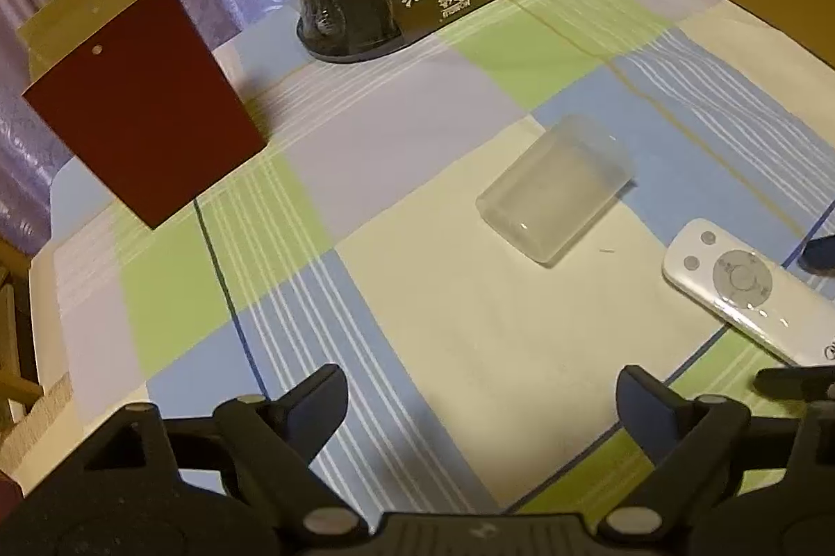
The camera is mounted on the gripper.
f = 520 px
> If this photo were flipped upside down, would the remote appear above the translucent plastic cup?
yes
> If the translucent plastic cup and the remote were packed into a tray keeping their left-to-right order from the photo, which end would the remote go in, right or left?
right
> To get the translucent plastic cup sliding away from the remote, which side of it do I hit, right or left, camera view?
right
